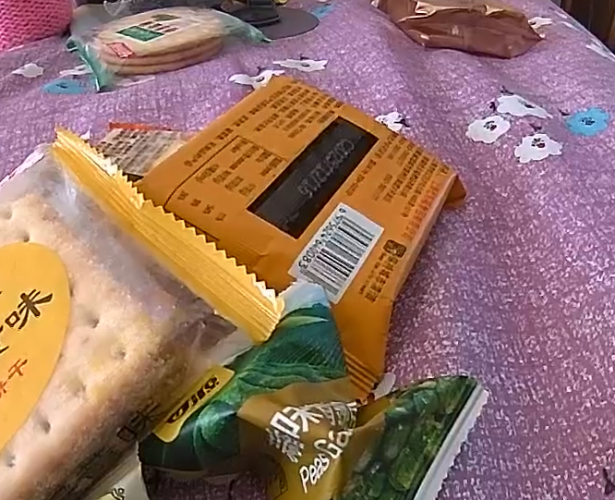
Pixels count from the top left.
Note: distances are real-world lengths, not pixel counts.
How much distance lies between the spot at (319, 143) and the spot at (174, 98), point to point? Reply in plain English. It comes to 12 centimeters.
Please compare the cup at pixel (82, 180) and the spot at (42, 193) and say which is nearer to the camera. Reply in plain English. This photo doesn't show any cup.
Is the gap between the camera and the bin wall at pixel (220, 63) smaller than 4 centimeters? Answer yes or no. I can't find the bin wall in this picture.
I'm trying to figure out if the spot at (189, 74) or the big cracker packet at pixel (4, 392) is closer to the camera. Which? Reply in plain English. That would be the big cracker packet at pixel (4, 392).
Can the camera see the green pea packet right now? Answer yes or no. yes
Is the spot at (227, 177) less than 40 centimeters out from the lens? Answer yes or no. yes
